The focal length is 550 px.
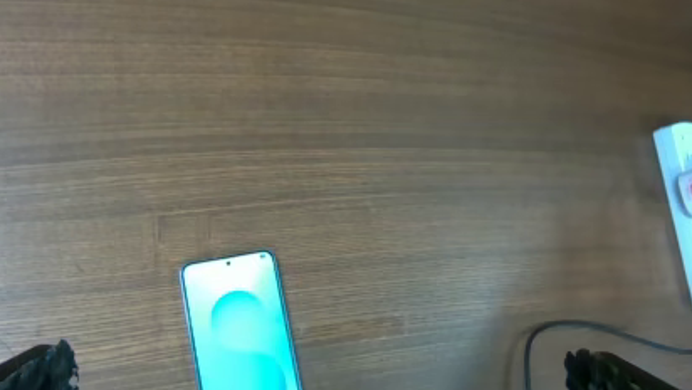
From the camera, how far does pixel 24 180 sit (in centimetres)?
36.5

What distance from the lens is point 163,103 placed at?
0.413 m

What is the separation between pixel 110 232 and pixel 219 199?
3.18 inches

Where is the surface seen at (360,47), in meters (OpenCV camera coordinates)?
(0.013, -0.133, 0.491)

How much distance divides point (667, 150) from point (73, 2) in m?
0.595

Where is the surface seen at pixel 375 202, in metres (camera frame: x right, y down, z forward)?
(0.024, 0.006, 0.461)

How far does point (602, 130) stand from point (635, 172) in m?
0.058

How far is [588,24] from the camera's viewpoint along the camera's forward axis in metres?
0.611

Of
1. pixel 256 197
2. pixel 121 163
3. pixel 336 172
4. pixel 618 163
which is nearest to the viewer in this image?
pixel 121 163

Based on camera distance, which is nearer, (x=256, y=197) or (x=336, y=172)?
(x=256, y=197)

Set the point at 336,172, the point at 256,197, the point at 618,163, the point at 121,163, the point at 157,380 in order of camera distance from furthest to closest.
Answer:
the point at 618,163, the point at 336,172, the point at 256,197, the point at 121,163, the point at 157,380

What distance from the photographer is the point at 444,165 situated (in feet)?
1.623

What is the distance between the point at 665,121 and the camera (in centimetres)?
62.0

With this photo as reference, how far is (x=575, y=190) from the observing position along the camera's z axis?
546 millimetres

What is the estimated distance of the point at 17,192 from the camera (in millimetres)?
362

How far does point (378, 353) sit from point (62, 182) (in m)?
0.266

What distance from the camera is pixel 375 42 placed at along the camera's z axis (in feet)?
1.636

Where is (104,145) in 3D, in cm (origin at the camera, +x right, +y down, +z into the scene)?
(-17.6, -3.6, 39.0)

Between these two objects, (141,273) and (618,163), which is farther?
(618,163)

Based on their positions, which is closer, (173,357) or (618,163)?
(173,357)

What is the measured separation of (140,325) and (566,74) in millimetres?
481

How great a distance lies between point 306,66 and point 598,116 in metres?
0.325

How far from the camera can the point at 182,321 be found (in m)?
0.382
